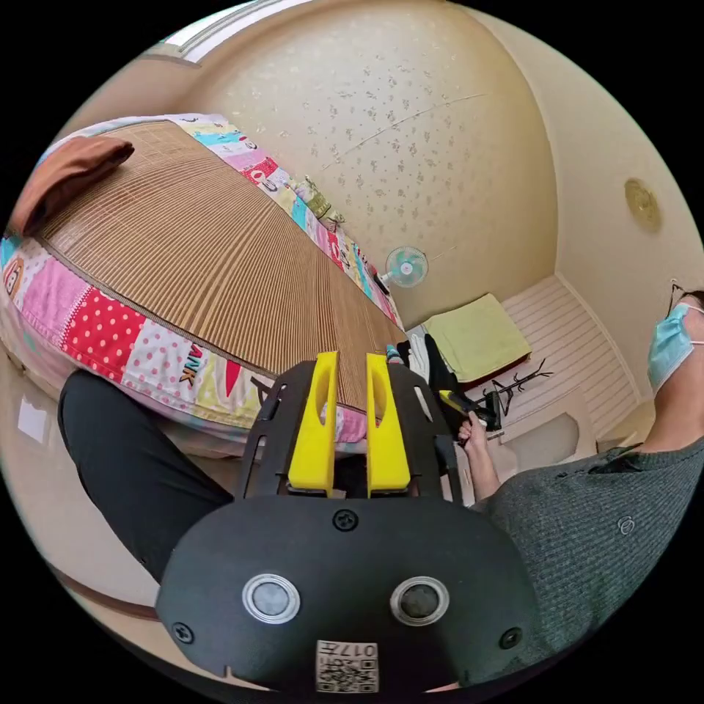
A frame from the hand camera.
**Question:** Which of these two is further from the camera: the bamboo mat at <198, 242>, the fan at <405, 265>?
**Answer:** fan

**Question:** Where along the depth axis is the green cloth at <477, 337>, counting from the camera, in meters? Roughly is fine.
**Answer:** 2.4

**Question:** the depth at the surface at <504, 306>, in meters? Roughly is fine.
**Answer:** 2.6

**Question:** Tell me the distance from the viewpoint to the surface at <278, 292>. In meters, please. Roughly is fine.
**Answer:** 0.6

**Question:** Depth to the surface at <533, 408>, please. In meters, please. Roughly is fine.
**Answer:** 2.0

**Question:** ok so the surface at <494, 266> and the surface at <234, 377>, which one is further away from the camera in this shot
**Answer:** surface at <494, 266>

